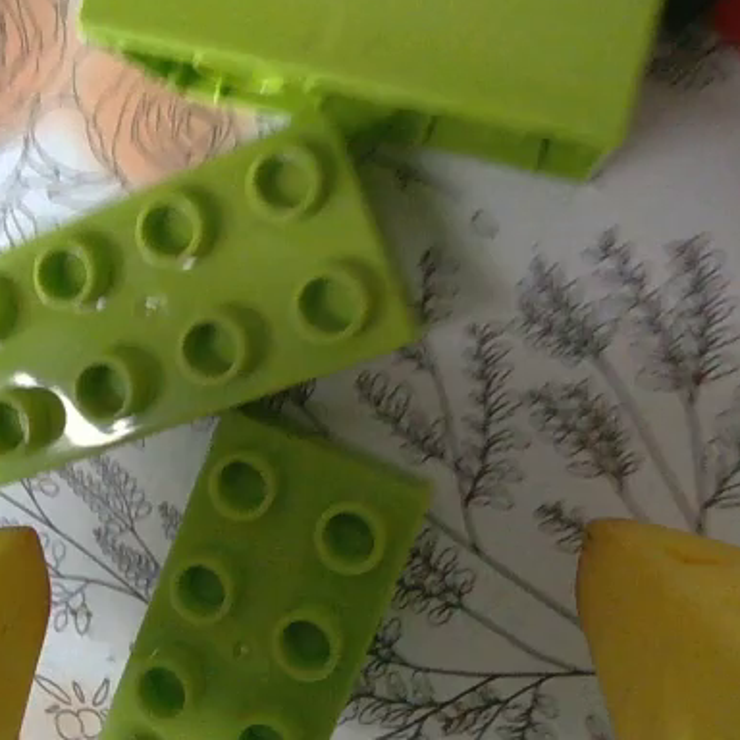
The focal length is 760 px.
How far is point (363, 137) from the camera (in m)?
0.11
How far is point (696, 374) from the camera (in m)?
0.10
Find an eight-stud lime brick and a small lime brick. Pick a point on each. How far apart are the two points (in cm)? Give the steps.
Eight-stud lime brick: pixel (174, 307), depth ≈ 9.9 cm
Small lime brick: pixel (272, 584), depth ≈ 10.3 cm
Gap across the image ≈ 4.0 cm
Depth gap = 10.3 - 9.9 = 0.4 cm
Total distance = √(gap across the image² + depth gap²) = √(4.0² + 0.4²) = 4.0 cm
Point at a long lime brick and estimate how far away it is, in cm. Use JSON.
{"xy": [376, 18], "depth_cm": 8.0}
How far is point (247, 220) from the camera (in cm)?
9.6
